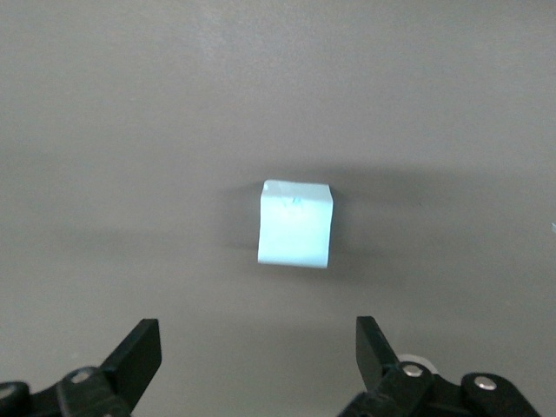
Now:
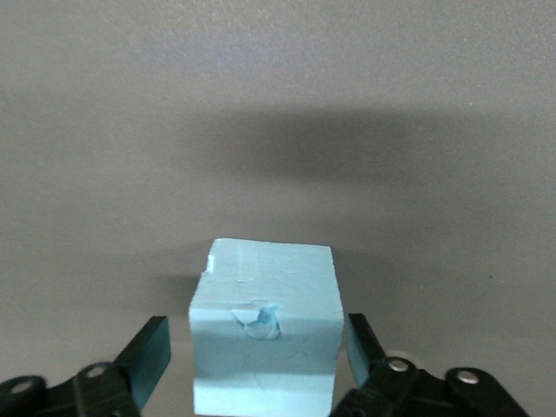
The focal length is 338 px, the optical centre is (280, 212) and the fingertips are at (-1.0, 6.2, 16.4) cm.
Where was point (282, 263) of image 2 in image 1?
[303, 187]
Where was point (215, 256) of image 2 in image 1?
[267, 186]
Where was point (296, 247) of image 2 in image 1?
[310, 184]
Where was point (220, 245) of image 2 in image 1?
[269, 182]
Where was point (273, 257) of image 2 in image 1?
[298, 186]
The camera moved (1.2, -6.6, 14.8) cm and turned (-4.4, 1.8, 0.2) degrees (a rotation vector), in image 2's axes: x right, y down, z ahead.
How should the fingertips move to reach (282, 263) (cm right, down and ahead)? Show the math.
Match in image 1: (303, 187)
Lens distortion: small
With the camera's turn undone = (303, 187) rotated by (4.4, -1.8, -0.2) degrees = (292, 161)
Disparity in y = 161 − 263 = -102 px
Pixels from centre = 161 − 212 = -51 px
Depth = (focal length × move down − pixels from centre × move ahead) ÷ disparity = (338 × (-6.6) − (-51) × 14.8) ÷ (-102) = (-2230.8 − (-754.8)) ÷ (-102) = -1476 ÷ (-102) = 14.5 cm
Right of the camera = (x − centre x) × depth ÷ focal length = (282 − 280) × 14.5 ÷ 338 = 0.1 cm
Down from the camera = (y − centre y) × depth ÷ focal length = (263 − 212) × 14.5 ÷ 338 = 2.2 cm
From the fingertips = (right, down, depth) − fingertips = (0.1, 2.2, 14.5) − (-1.0, 6.2, 16.4) = (1.1, -4.0, -1.9) cm
Between the fingers? no
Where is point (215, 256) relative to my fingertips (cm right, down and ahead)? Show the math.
Match in image 1: (267, 186)
Lens distortion: small
With the camera's turn undone = (267, 186) rotated by (4.4, -1.8, -0.2) degrees = (256, 160)
Disparity in y = 160 − 256 = -96 px
Pixels from centre = 160 − 212 = -52 px
Depth = (focal length × move down − pixels from centre × move ahead) ÷ disparity = (338 × (-6.6) − (-52) × 14.8) ÷ (-96) = (-2230.8 − (-769.6)) ÷ (-96) = -1461.2 ÷ (-96) = 15.2 cm
Right of the camera = (x − centre x) × depth ÷ focal length = (215 − 280) × 15.2 ÷ 338 = -2.9 cm
Down from the camera = (y − centre y) × depth ÷ focal length = (256 − 212) × 15.2 ÷ 338 = 2.0 cm
From the fingertips = (right, down, depth) − fingertips = (-2.9, 2.0, 15.2) − (-1.0, 6.2, 16.4) = (-1.9, -4.2, -1.2) cm
Between the fingers? no
